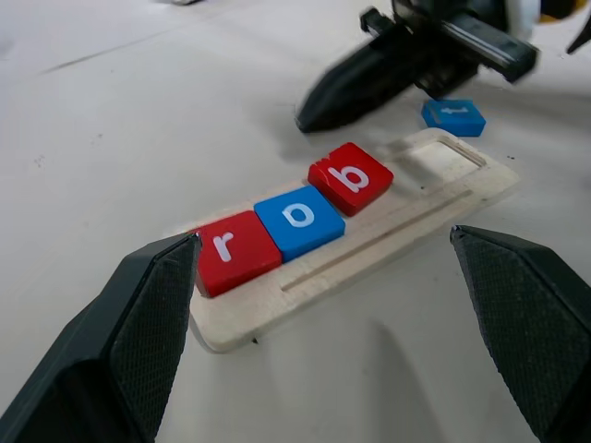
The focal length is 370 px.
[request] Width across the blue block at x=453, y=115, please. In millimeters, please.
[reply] The blue block at x=453, y=115 is approximately 35 millimeters in width.
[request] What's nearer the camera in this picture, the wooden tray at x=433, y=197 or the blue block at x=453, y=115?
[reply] In the depth comparison of the wooden tray at x=433, y=197 and the blue block at x=453, y=115, the closer one is the wooden tray.
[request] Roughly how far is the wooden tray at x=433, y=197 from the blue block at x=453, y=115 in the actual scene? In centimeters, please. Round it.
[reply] Measured point to point, the wooden tray at x=433, y=197 and the blue block at x=453, y=115 are 7 centimeters apart.
